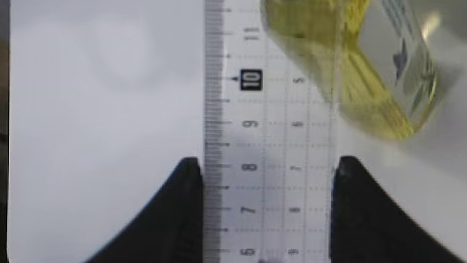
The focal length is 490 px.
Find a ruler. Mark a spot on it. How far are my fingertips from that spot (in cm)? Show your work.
Where the fingertips would meet: pixel (266, 171), depth ≈ 12.1 cm
Ruler: pixel (270, 151), depth ≈ 10.9 cm
Ahead = object depth - fingertip depth = 10.9 - 12.1 = -1.2 cm
Right of the fingertips ≈ 0.1 cm
Down from the fingertips ≈ -0.7 cm
Total distance = √(ahead² + right² + down²) = √((-1.2)² + 0.1² + (-0.7)²) = 1.4 cm
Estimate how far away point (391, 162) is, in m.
0.319
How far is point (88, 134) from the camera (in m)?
0.467
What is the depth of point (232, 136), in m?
0.108
